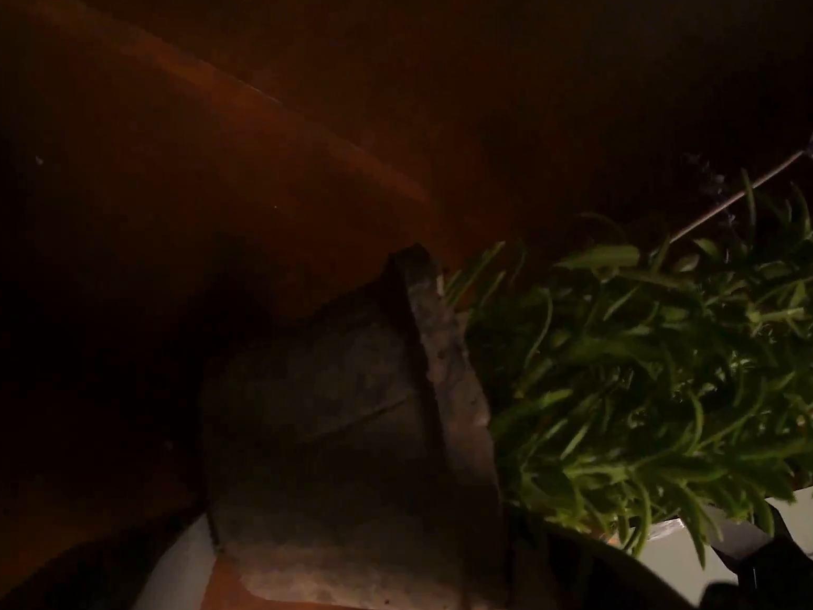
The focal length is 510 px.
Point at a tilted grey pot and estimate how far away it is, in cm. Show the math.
Position in the image: (328, 471)
Endpoints: (203, 478), (489, 435)
Apparent size = sqrt((489 - 203)^2 + (478 - 435)^2) = 289 px
True size: about 6.2 cm
Distance from the camera = focal length * true size / apparent size = 510 * 6.2 / 289 = 10.9 cm
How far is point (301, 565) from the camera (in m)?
0.11
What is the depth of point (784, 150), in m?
0.41
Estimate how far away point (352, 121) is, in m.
0.28
